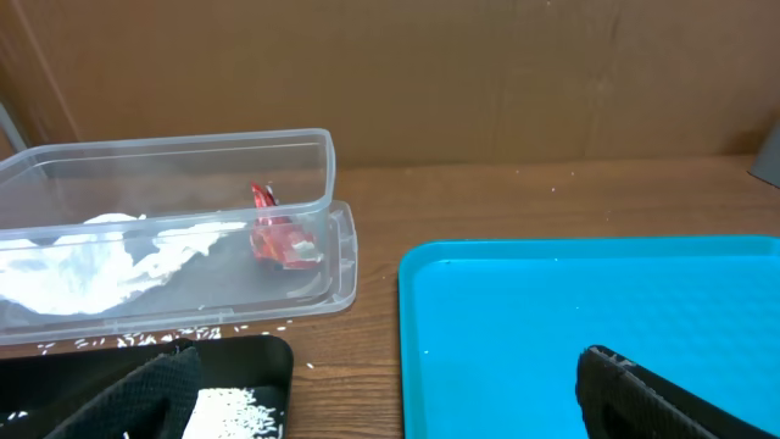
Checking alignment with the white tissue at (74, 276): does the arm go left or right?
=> Left
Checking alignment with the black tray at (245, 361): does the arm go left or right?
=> Left
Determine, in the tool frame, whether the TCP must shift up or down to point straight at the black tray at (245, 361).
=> Down
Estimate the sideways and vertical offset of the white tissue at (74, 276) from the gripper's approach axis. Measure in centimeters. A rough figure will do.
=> 25cm left / 10cm down
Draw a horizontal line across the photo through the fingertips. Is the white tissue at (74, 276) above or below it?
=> Above
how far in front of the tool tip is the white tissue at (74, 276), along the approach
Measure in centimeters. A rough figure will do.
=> Around 18cm
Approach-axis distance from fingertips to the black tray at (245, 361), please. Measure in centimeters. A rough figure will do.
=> Around 13cm
